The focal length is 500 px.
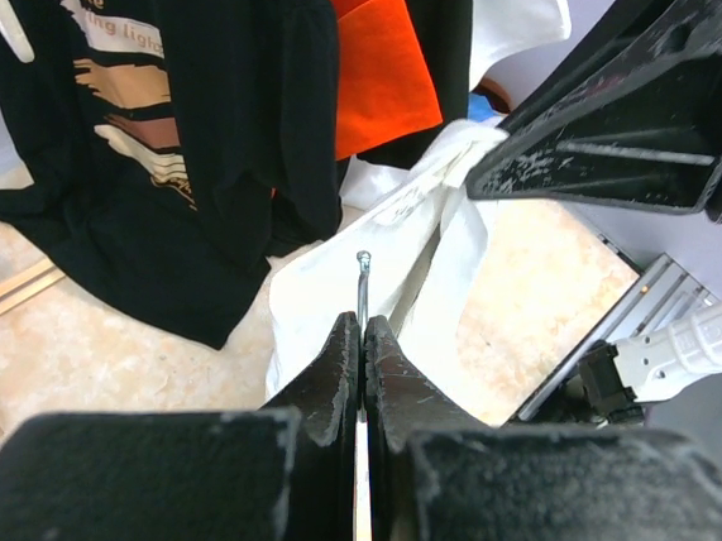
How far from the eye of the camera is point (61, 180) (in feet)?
2.06

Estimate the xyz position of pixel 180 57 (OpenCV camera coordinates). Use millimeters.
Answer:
(-146, -172, 395)

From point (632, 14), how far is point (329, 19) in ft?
0.72

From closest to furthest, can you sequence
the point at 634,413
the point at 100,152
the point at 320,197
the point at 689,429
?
the point at 320,197 < the point at 634,413 < the point at 100,152 < the point at 689,429

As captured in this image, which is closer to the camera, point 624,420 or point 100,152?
point 624,420

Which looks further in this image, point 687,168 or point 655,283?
point 655,283

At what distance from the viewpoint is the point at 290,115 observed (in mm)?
377

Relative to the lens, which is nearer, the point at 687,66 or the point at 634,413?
the point at 687,66

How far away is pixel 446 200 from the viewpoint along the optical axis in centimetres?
19.9

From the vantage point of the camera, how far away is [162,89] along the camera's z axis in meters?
0.48

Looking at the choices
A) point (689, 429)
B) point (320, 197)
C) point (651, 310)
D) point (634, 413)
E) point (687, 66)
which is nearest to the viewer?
point (687, 66)

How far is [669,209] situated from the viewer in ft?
0.57

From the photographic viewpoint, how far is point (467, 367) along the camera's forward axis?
66.5 centimetres

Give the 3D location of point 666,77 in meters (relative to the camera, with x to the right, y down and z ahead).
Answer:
(0.092, -0.058, 0.146)

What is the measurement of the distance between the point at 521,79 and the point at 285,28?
59.3 cm

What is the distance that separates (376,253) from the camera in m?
0.21

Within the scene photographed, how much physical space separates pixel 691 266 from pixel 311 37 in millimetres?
721

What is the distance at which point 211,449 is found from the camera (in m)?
0.03

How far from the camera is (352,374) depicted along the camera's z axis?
101 millimetres

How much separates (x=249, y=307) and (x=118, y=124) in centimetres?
27.0

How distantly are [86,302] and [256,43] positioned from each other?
440mm

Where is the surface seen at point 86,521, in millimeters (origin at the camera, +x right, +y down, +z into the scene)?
(-17, 15, 30)

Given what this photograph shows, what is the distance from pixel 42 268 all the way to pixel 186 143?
0.937 ft
